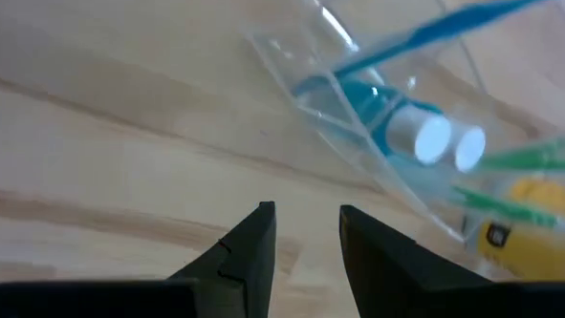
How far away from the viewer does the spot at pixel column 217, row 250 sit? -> 7.1 centimeters
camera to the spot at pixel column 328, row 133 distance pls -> 23.6 centimeters
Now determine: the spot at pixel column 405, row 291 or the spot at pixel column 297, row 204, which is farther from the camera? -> The spot at pixel column 297, row 204
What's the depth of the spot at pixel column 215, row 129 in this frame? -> 20.1 centimeters
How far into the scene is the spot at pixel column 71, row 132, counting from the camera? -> 17.0 centimeters
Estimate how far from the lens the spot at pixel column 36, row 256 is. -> 18.3 centimeters
